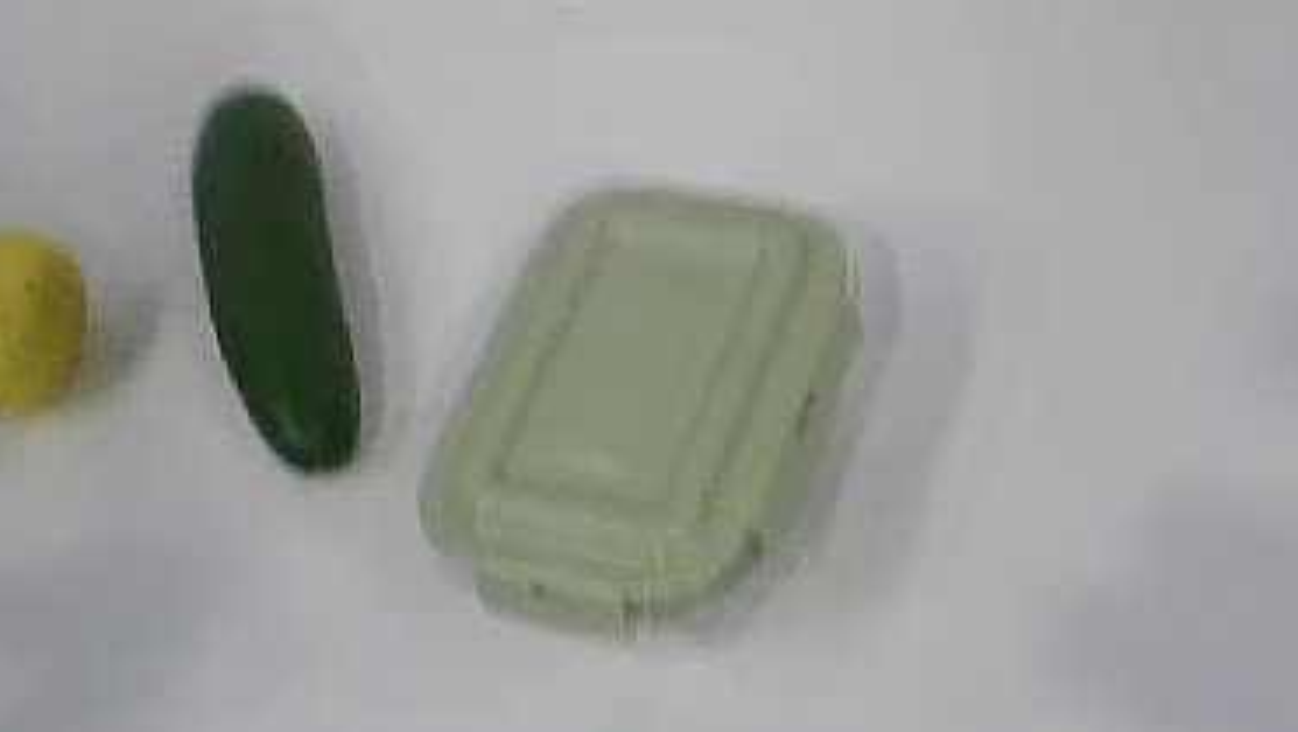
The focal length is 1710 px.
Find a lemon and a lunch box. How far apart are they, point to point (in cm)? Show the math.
Lemon: at (8, 320), depth ≈ 57.1 cm
Lunch box: at (642, 408), depth ≈ 49.2 cm
Gap in the image plane ≈ 22.0 cm
Depth gap = 57.1 − 49.2 = 7.9 cm
Total distance = √(gap in the image plane² + depth gap²) = √(22.0² + 7.9²) = 23.4 cm
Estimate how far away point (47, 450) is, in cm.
59.2
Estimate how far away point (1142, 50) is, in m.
0.615
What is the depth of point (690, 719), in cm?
50.6
